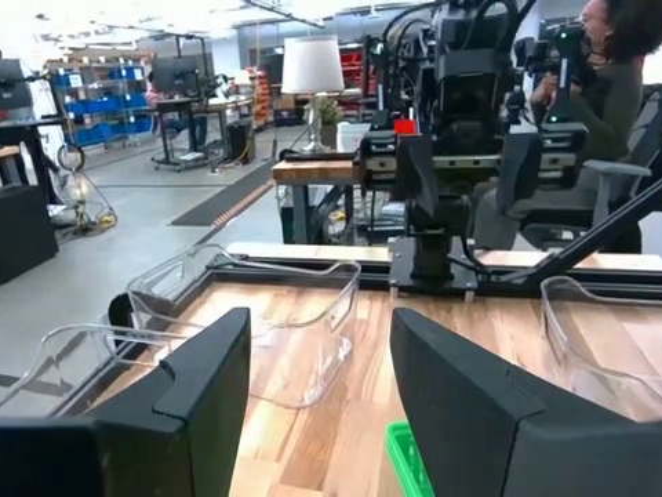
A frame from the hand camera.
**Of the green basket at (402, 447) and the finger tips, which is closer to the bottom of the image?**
The green basket at (402, 447) is closer to the bottom edge than the finger tips.

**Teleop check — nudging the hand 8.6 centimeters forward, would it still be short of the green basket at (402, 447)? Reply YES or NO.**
YES

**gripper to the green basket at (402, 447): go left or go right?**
Looks like right.

